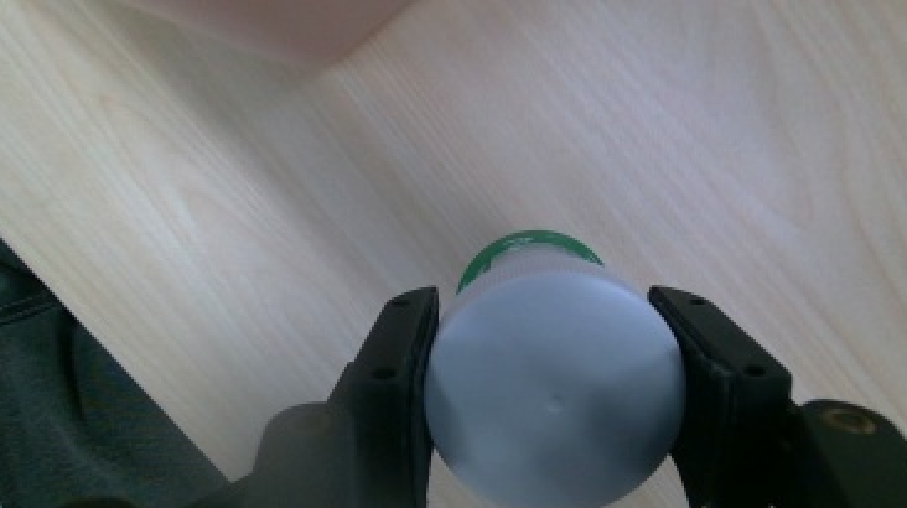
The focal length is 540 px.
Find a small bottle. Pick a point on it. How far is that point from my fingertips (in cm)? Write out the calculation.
Where the fingertips would meet: pixel (537, 328), depth ~ 11.2 cm
Small bottle: pixel (556, 397), depth ~ 8.1 cm
Forward = object depth - fingertip depth = 8.1 - 11.2 = -3.1 cm
Right of the fingertips ~ 0.0 cm
Down from the fingertips ~ 0.9 cm
Total distance = sqrt(forward**2 + right**2 + down**2) = sqrt((-3.1)**2 + 0.0**2 + 0.9**2) = 3.2 cm
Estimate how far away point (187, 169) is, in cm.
19.5
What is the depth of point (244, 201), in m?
0.196
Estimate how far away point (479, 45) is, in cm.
18.1
